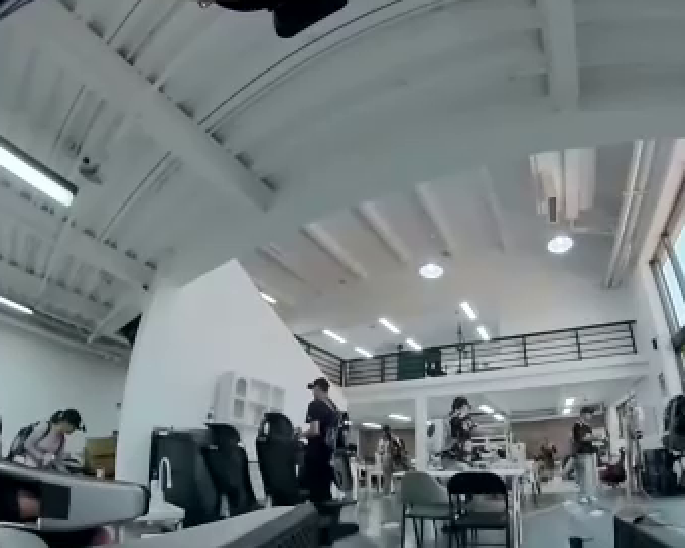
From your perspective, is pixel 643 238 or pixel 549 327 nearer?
pixel 643 238

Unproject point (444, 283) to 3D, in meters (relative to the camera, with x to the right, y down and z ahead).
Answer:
(2.286, 0.149, 6.840)

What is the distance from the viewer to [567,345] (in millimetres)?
4722

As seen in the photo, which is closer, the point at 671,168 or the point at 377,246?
the point at 671,168

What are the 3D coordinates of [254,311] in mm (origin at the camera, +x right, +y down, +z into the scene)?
(-1220, 479, 4448)

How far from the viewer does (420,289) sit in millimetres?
7103

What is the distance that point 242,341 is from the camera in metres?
4.148

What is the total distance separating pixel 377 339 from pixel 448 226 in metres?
3.122

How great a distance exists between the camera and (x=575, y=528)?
5.427 ft

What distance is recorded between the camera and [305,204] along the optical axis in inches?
77.57

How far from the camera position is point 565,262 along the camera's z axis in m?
5.495

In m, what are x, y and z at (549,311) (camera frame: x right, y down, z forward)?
(4.180, 0.591, 5.309)

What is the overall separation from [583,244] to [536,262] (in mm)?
1091

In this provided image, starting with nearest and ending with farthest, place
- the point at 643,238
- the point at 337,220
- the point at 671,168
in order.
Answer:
the point at 671,168 → the point at 643,238 → the point at 337,220

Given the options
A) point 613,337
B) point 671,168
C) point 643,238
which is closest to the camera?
point 671,168

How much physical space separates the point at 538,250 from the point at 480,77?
578.5 cm

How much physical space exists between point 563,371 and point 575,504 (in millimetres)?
2643

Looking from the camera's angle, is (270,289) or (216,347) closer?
(216,347)

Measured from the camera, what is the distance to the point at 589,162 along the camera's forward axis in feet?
11.990

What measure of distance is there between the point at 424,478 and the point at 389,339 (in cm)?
533.3

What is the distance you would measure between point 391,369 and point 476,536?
4.705 meters

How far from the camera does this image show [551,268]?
18.444ft

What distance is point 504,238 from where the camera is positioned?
5.844 m
